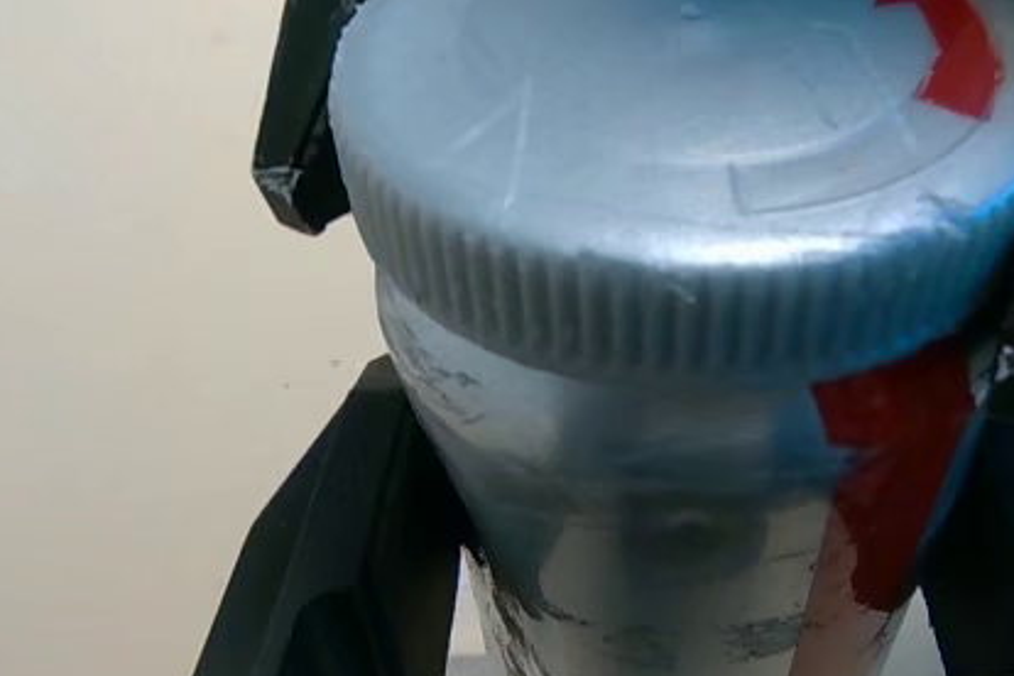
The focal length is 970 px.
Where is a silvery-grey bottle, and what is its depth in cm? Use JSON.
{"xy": [696, 153], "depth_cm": 7.0}
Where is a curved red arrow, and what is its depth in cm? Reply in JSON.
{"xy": [963, 79], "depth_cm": 7.5}
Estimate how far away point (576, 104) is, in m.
0.07
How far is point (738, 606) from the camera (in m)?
0.09
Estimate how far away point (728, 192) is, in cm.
6.7
